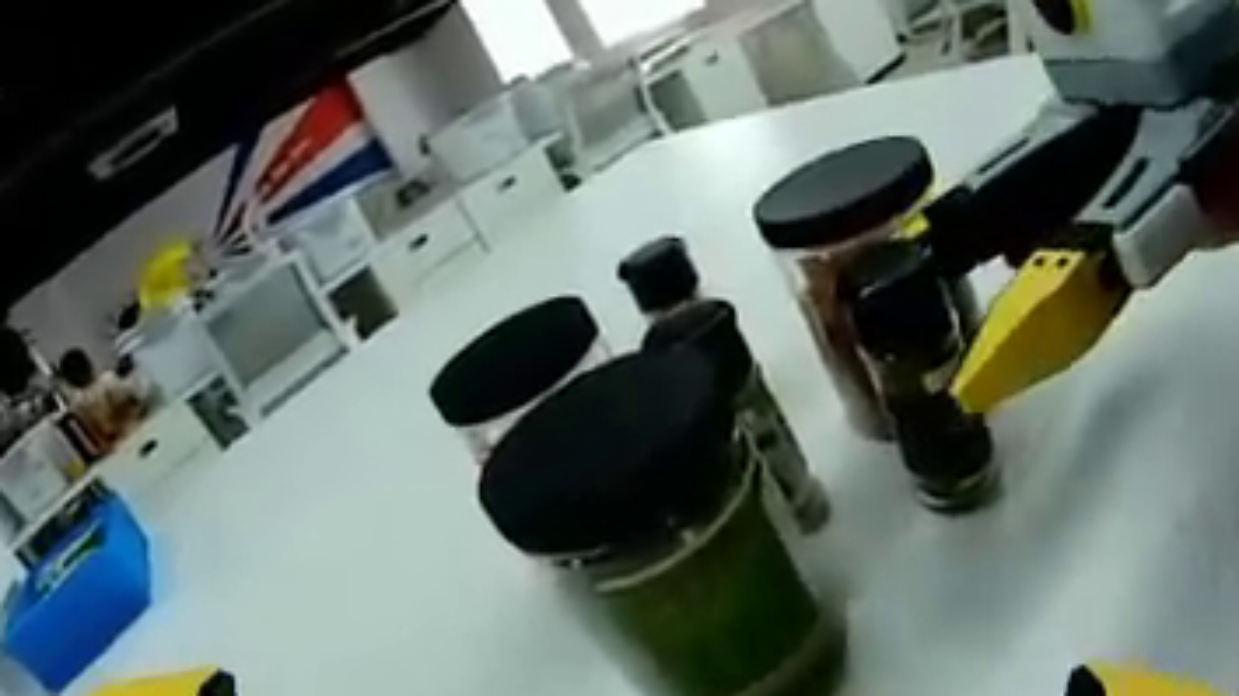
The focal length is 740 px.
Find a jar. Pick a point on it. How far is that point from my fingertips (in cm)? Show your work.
Where the fingertips would meet: at (634, 613), depth ≈ 12.4 cm
Jar: at (628, 487), depth ≈ 19.2 cm
Ahead = object depth − fingertip depth = 19.2 − 12.4 = 6.8 cm
Right of the fingertips ≈ -0.3 cm
Down from the fingertips ≈ -0.9 cm
Straight-line distance = √(ahead² + right² + down²) = √(6.8² + (-0.3)² + (-0.9)²) = 6.9 cm
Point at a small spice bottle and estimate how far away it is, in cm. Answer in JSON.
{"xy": [897, 295], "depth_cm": 24.2}
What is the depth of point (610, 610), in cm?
21.0
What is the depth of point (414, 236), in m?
2.490
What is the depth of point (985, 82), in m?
0.772
